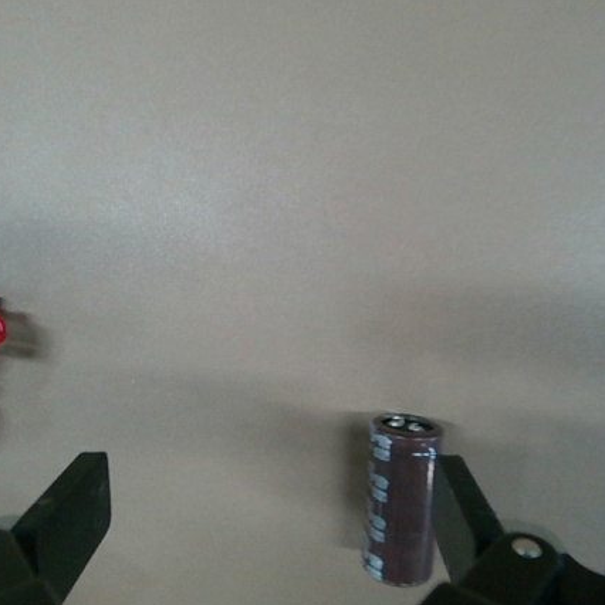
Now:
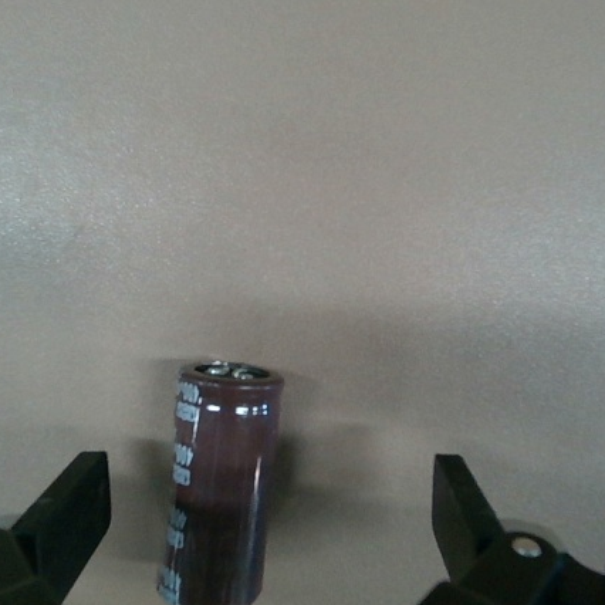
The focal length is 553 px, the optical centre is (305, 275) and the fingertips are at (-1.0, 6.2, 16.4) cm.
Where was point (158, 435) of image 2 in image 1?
[355, 463]
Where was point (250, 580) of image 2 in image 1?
[426, 564]
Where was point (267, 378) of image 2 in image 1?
[432, 431]
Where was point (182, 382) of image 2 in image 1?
[377, 434]
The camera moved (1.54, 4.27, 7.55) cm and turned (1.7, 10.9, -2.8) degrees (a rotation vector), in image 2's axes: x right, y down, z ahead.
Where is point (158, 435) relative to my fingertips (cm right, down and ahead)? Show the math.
Match in image 1: (355, 463)
Lens distortion: small
With the camera's turn undone = (355, 463) rotated by (-1.7, -10.9, 2.8) degrees = (240, 482)
Shift in x = 240 - 158 = 82 px
Pixels from centre = 240 - 305 = -65 px
Depth = (focal length * move right - pixels from centre * move ahead) / shift = (553 * 1.54 - (-65) * 7.55) / 82 = (851.62 - (-490.75)) / 82 = 1342.37 / 82 = 16.4 cm
Right of the camera = (x - centre x) * depth / focal length = (158 - 305) * 16.4 / 553 = -4.4 cm
Down from the camera = (y - centre y) * depth / focal length = (435 - 275) * 16.4 / 553 = 4.7 cm
From the fingertips = (right, down, depth) - fingertips = (-4.4, 4.7, 16.4) - (-1.0, 6.2, 16.4) = (-3.4, -1.5, 0.0) cm
Between the fingers? maybe
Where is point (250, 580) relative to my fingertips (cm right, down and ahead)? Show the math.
Match in image 1: (426, 564)
Lens distortion: small
With the camera's turn undone = (426, 564) rotated by (-1.7, -10.9, 2.8) degrees = (306, 582)
Shift in x = 306 - 250 = 56 px
Pixels from centre = 306 - 305 = 1 px
Depth = (focal length * move right - pixels from centre * move ahead) / shift = (553 * 1.54 - 1 * 7.55) / 56 = (851.62 - 7.55) / 56 = 844.07 / 56 = 15.1 cm
Right of the camera = (x - centre x) * depth / focal length = (250 - 305) * 15.1 / 553 = -1.5 cm
Down from the camera = (y - centre y) * depth / focal length = (580 - 275) * 15.1 / 553 = 8.3 cm
From the fingertips = (right, down, depth) - fingertips = (-1.5, 8.3, 15.1) - (-1.0, 6.2, 16.4) = (-0.5, 2.1, -1.3) cm
Between the fingers? no
